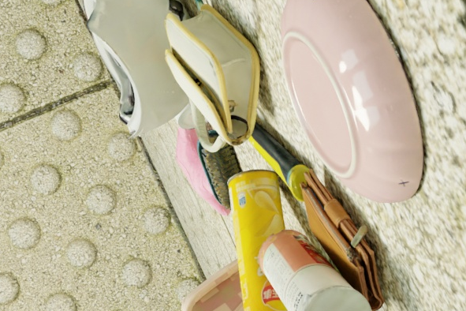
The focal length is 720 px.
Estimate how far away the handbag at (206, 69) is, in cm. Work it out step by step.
Edges: (176, 14), (233, 145)
Real size across the view ≈ 17.5 cm
Apparent size = sqrt((233 - 176)^2 + (145 - 14)^2) = 143 px
Depth = focal length * real size / apparent size = 720 * 17.5 / 143 = 88.1 cm
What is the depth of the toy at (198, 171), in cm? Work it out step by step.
Edges: (181, 127), (219, 214)
Real size across the view ≈ 17.5 cm
Apparent size = sqrt((219 - 181)^2 + (214 - 127)^2) = 95 px
Depth = focal length * real size / apparent size = 720 * 17.5 / 95 = 132.6 cm
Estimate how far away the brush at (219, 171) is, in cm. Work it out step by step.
Edges: (201, 141), (223, 206)
Real size across the view ≈ 11.4 cm
Apparent size = sqrt((223 - 201)^2 + (206 - 141)^2) = 69 px
Depth = focal length * real size / apparent size = 720 * 11.4 / 69 = 119.0 cm
